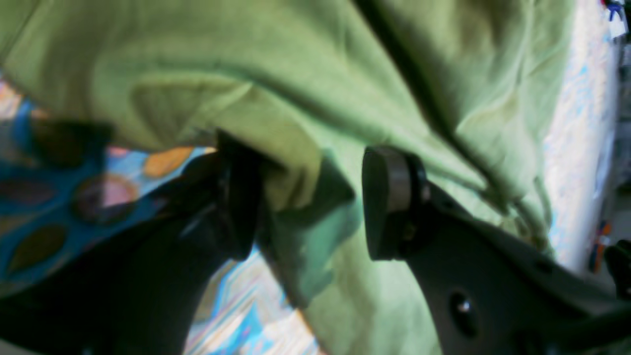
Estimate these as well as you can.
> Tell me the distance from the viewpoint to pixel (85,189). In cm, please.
7.4 centimetres, roughly.
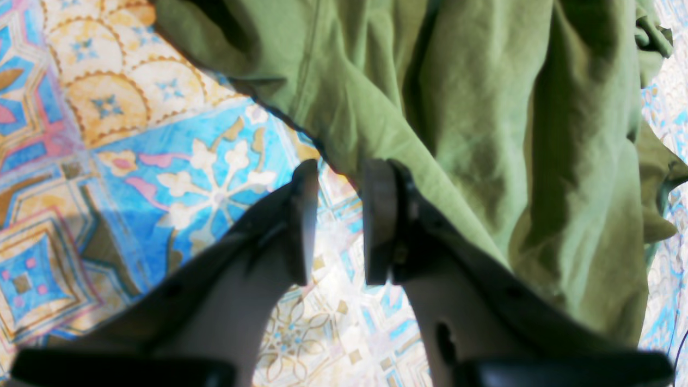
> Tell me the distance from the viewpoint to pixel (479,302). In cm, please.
6.0 centimetres, roughly.
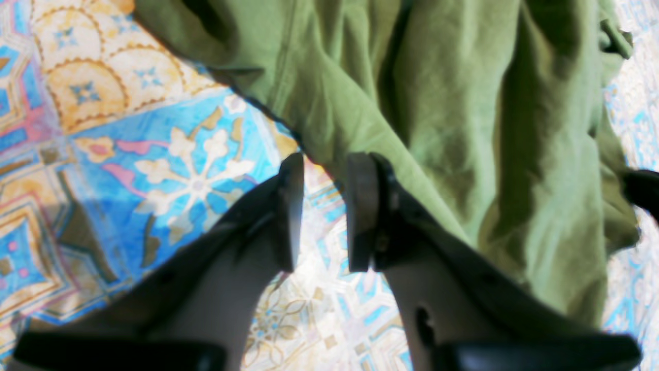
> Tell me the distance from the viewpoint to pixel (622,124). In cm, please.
33.6 centimetres, roughly.
